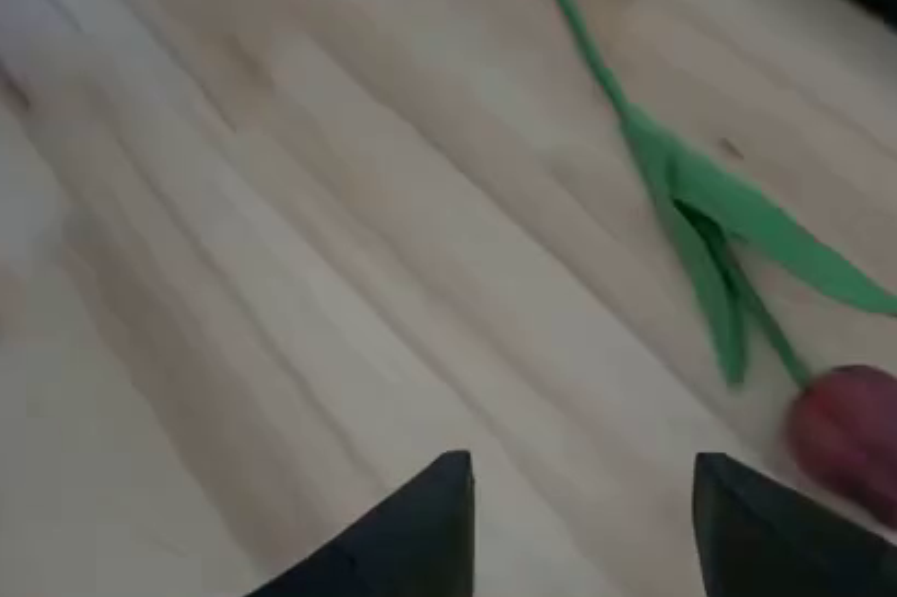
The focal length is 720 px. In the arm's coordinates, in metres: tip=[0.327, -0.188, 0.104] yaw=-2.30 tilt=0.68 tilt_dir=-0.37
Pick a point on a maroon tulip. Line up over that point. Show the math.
Maroon tulip: at (876, 445)
Spot straight below the gripper: (658, 520)
Error right in the picture: about 0.058 m
Error up in the picture: about 0.017 m
Picture right, in the arm's axes = (cos(yaw), sin(yaw)) = (cos(-2.30), sin(-2.30)) = (-0.666, -0.746)
Picture up, in the arm's axes = (-sin(yaw), cos(yaw)) = (0.746, -0.666)
Move = error right * picture right + error up * picture up = 0.058 * (-0.666, -0.746) + 0.017 * (0.746, -0.666) = (-0.026, -0.055) m
Target = tip + move = (0.327, -0.188) + (-0.026, -0.055) = (0.301, -0.243) m
Length of the move = sqrt((-0.026)^2 + (-0.055)^2) = 0.061 m
Lined up already (within 0.02 m)? 0.061 >= 0.02, so no
